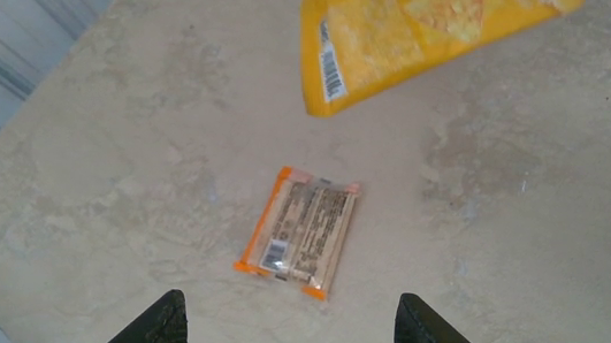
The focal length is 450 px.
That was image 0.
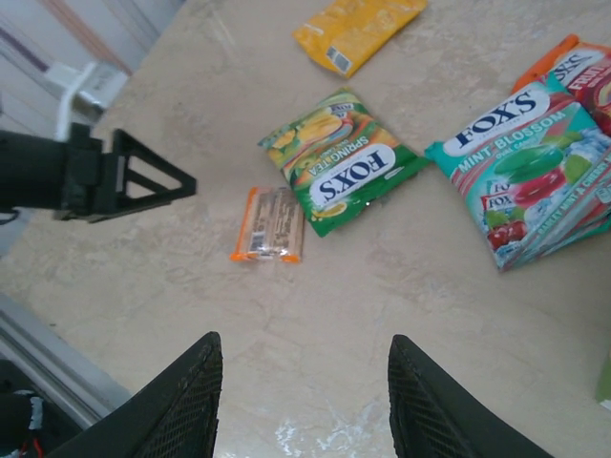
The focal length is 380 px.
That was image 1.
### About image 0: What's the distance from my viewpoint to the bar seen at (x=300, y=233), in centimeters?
~36.1 centimeters

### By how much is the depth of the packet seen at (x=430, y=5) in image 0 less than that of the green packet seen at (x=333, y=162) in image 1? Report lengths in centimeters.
15.7 centimeters

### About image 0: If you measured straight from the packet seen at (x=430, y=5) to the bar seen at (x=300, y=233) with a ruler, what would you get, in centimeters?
~19.4 centimeters

